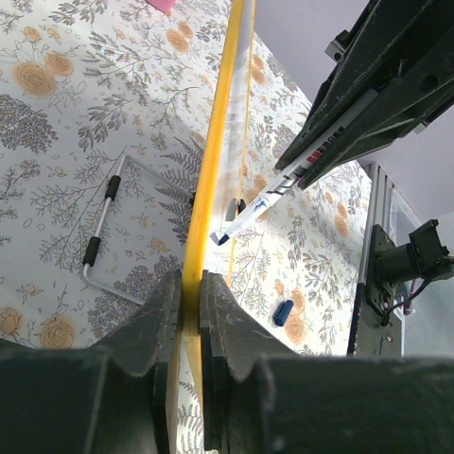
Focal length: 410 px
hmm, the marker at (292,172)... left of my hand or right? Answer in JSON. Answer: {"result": "right"}
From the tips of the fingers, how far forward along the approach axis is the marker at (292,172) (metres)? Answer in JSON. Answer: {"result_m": 0.085}
